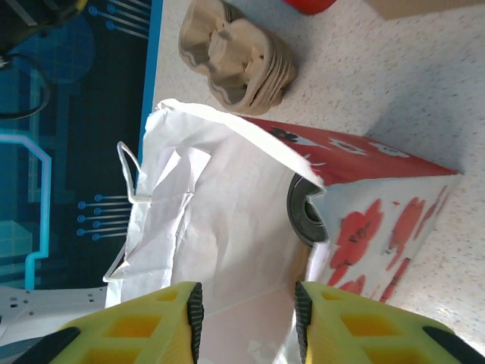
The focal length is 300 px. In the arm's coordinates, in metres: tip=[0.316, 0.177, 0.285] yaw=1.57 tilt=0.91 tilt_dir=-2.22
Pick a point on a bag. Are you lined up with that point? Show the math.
Bag: at (380, 221)
Where the gripper would land if lowered straight down: (342, 263)
Error right in the image ≈ 0.003 m
Error up in the image ≈ 0.017 m
Image right, in the arm's axes = (cos(yaw), sin(yaw)) = (cos(1.57), sin(1.57)) = (0.001, 1.000)
Image up, in the arm's axes = (-sin(yaw), cos(yaw)) = (-1.000, 0.001)
Move = error right · image right + error up · image up = 0.003 · (0.001, 1.000) + 0.017 · (-1.000, 0.001) = (-0.017, 0.003) m
Target = tip + move = (0.316, 0.177) + (-0.017, 0.003) = (0.299, 0.180) m
Length of the move = √((-0.017)² + 0.003²) = 0.017 m
Lined up (within 0.02 m)? 0.017 < 0.02, so yes
